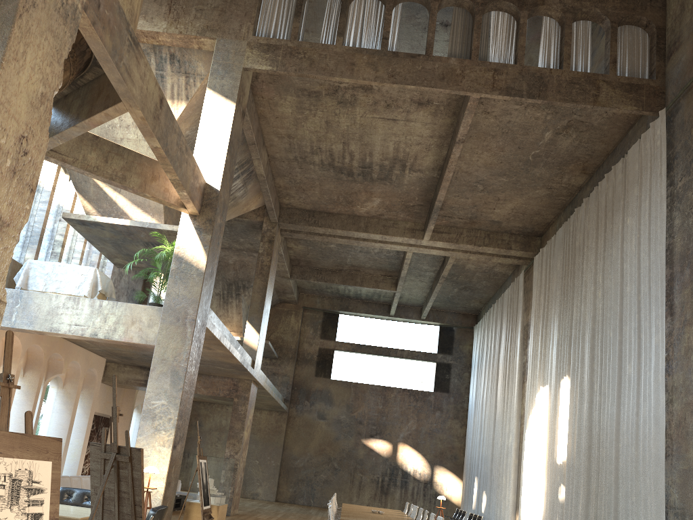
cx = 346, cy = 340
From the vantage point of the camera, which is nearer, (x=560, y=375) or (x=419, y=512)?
(x=419, y=512)

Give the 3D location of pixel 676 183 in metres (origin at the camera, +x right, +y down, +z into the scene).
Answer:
(5.75, -2.74, 10.36)

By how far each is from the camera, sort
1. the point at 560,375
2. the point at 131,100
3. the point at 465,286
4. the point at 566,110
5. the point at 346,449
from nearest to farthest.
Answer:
1. the point at 131,100
2. the point at 566,110
3. the point at 560,375
4. the point at 465,286
5. the point at 346,449

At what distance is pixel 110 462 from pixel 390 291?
19339 millimetres

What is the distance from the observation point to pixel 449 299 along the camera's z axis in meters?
25.6

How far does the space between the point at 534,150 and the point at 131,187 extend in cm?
905

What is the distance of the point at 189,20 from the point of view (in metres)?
11.5

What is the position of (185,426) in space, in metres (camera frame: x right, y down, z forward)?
(-2.80, 1.49, 10.34)

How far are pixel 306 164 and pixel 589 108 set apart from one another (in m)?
7.24

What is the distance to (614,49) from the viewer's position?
37.4 feet

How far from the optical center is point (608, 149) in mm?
13407

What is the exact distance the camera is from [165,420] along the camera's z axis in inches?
388

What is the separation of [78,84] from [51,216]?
45672mm

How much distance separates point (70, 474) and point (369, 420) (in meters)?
13.6

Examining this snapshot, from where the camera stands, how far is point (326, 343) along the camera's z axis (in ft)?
89.6

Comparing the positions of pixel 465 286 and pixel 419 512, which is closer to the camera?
pixel 419 512

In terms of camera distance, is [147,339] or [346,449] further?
[346,449]

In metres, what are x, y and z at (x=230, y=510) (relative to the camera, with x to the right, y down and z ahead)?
(-3.23, 4.74, 16.55)

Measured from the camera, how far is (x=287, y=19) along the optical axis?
39.1ft

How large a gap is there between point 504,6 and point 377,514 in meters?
10.9

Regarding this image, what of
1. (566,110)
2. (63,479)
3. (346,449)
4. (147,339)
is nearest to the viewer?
(147,339)

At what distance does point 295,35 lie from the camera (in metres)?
11.5

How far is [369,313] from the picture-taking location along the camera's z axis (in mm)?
27294
